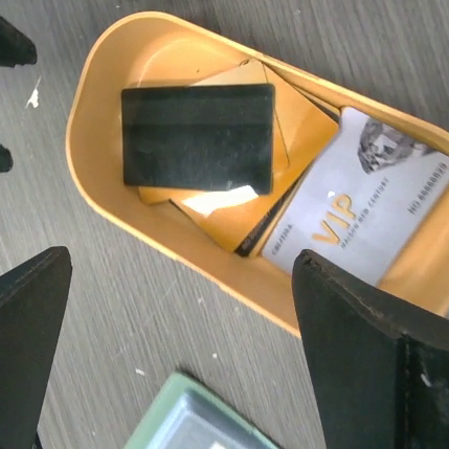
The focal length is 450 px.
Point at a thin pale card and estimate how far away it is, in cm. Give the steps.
Pixel: (379, 177)
Opposite edges: (303, 177), (408, 238)
Size in the image = √((408 - 303)² + (238 - 177)²) = 121 px
True size ≈ 5.4 cm
Depth = focal length · true size / size in the image = 450 · 5.4 / 121 = 20.1 cm
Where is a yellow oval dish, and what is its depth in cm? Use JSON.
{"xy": [154, 50], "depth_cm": 23.4}
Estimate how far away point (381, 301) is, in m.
0.095
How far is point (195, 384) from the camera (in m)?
0.272
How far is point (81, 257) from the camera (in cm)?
29.9
